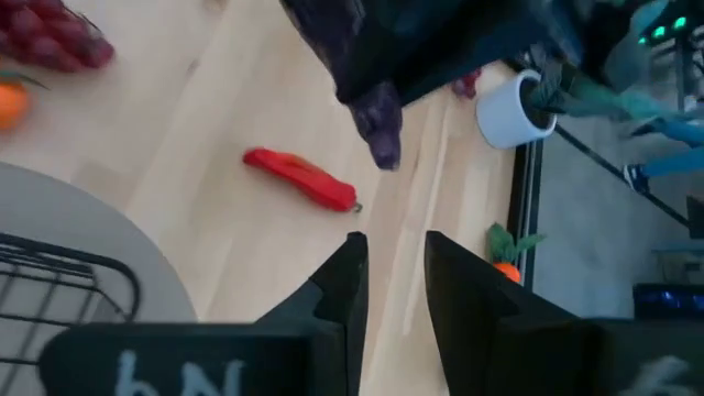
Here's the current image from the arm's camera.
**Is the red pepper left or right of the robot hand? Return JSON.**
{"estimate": "left"}

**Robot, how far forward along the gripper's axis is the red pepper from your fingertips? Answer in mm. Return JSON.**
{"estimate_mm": 251}

